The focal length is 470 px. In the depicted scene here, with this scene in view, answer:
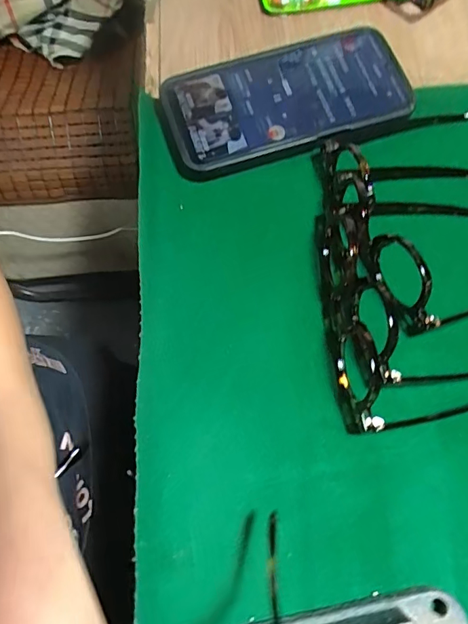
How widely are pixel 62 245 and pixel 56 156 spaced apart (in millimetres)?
180

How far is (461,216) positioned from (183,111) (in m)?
0.196

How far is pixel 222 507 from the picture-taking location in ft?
0.808

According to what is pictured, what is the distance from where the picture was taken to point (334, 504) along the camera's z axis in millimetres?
249

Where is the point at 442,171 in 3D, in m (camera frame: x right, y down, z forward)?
(0.140, -0.094, 0.314)

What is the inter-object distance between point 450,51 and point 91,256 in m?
0.743

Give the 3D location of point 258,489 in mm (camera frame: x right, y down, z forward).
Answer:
(13, 95, 250)

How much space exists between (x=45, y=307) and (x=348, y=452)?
0.929 metres

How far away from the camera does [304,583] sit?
0.775ft

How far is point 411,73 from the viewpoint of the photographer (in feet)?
1.145

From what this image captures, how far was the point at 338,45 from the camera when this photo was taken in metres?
0.342

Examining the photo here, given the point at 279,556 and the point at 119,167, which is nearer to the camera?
the point at 279,556

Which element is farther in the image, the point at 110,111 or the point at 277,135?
the point at 110,111

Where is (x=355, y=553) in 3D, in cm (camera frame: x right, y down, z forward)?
(6.2, 12.4, 24.0)

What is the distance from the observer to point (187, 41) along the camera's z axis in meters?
0.369

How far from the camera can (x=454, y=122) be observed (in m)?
0.324

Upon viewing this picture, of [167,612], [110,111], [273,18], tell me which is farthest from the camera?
[110,111]

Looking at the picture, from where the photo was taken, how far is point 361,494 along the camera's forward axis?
0.251m

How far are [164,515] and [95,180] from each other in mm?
711

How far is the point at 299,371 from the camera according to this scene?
27.4cm

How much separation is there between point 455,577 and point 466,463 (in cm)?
5.6

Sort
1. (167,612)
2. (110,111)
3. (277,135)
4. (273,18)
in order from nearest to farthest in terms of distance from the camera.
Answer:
(167,612), (277,135), (273,18), (110,111)

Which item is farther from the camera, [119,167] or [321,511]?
[119,167]
